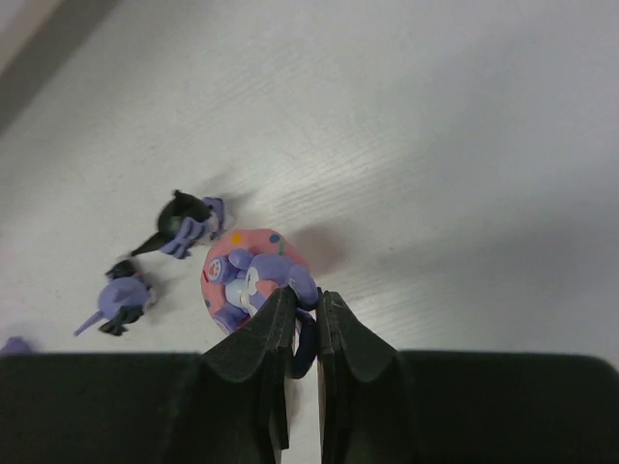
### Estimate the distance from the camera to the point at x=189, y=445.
2.9 cm.

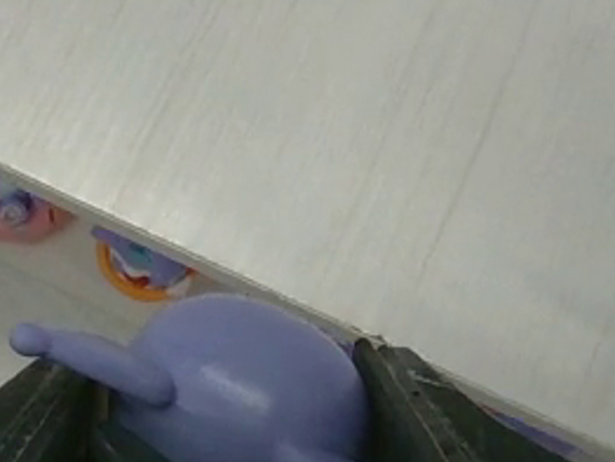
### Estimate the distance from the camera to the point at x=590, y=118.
20.1 cm.

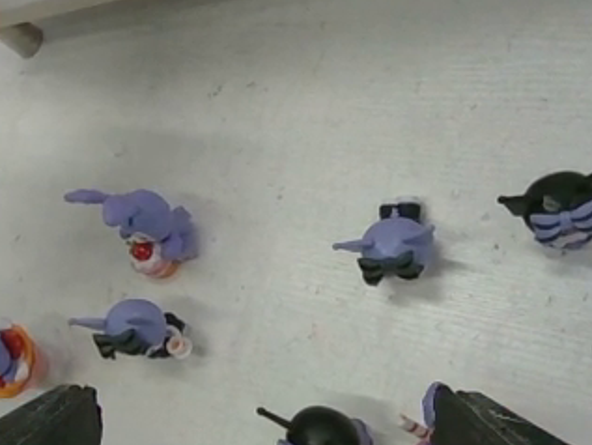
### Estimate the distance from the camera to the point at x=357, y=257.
41.9 cm.

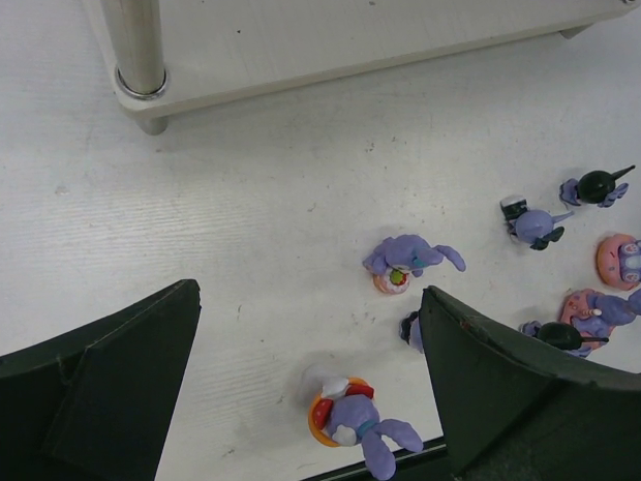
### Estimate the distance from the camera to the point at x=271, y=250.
32.5 cm.

